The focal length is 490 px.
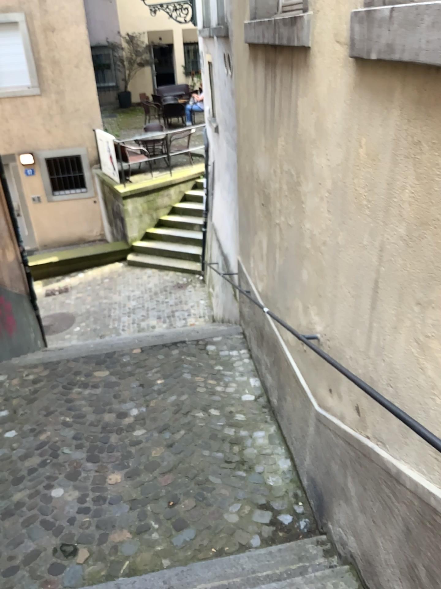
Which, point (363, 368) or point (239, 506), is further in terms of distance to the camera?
point (239, 506)

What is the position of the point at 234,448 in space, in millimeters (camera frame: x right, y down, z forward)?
(106, 1149, 3533)

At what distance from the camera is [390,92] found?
1505mm

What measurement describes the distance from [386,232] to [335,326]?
73cm

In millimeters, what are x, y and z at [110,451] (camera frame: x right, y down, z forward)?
(-793, 1181, 3578)

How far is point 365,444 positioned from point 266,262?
1.76 m

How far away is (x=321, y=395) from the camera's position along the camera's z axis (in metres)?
2.60

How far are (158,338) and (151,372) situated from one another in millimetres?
554

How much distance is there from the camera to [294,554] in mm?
2674

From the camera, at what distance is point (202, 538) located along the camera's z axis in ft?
9.43

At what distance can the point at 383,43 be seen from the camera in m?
1.47

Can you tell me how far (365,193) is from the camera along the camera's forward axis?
1786 mm

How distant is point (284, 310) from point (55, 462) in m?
1.95

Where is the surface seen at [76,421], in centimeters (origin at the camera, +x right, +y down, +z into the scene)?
(-113, 105, 389)

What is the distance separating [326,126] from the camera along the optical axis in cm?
210

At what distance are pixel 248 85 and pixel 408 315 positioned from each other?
2.36 m

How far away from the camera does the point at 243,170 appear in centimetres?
374

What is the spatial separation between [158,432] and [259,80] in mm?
2584

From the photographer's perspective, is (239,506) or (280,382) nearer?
(239,506)

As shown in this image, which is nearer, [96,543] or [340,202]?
[340,202]

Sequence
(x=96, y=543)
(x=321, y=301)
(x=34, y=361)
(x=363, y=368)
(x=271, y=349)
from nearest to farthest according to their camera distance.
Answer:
1. (x=363, y=368)
2. (x=321, y=301)
3. (x=96, y=543)
4. (x=271, y=349)
5. (x=34, y=361)

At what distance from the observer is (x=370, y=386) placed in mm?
1966

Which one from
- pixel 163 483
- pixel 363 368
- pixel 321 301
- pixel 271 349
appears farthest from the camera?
pixel 271 349
